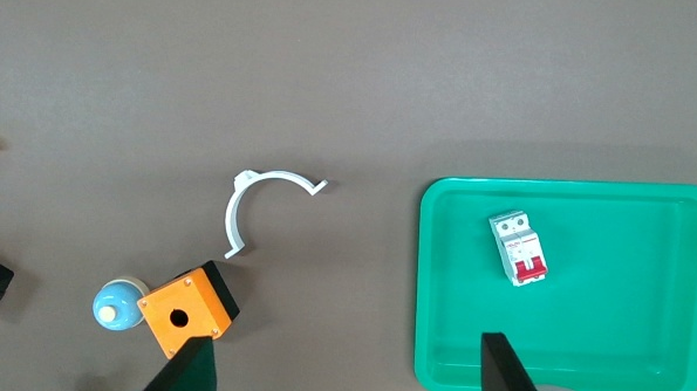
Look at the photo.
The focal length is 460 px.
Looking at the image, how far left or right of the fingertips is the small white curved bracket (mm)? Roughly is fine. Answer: Left 141 mm
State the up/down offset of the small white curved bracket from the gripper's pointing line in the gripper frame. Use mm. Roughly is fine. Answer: Up 15 mm
